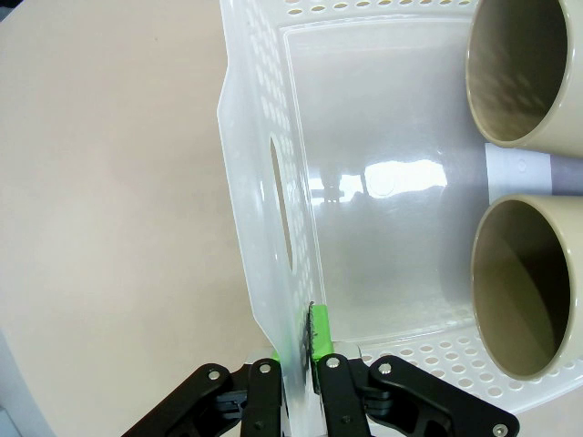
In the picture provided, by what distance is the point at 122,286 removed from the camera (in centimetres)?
23.3

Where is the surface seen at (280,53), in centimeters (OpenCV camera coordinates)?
(-0.6, -9.8, 17.4)

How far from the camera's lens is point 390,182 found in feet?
0.60

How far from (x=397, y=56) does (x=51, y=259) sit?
320 mm

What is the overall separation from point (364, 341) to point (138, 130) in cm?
20.9

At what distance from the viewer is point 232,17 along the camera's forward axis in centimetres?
9.0

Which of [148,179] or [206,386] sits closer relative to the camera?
[206,386]

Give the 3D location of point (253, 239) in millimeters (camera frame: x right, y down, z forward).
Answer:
(-11, 5, 96)

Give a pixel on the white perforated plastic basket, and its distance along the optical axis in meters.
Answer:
(273,228), 0.103 meters

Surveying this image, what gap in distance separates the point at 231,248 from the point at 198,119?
86 millimetres

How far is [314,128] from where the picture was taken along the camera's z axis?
7.27 inches

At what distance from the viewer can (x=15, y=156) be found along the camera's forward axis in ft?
0.77

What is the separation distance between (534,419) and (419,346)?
0.16m

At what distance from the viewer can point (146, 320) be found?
0.23 meters

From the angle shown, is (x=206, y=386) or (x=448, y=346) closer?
(x=206, y=386)

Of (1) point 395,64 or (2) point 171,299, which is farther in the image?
(2) point 171,299

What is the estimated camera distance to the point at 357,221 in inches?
7.51

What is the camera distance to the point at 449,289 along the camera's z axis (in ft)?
0.62
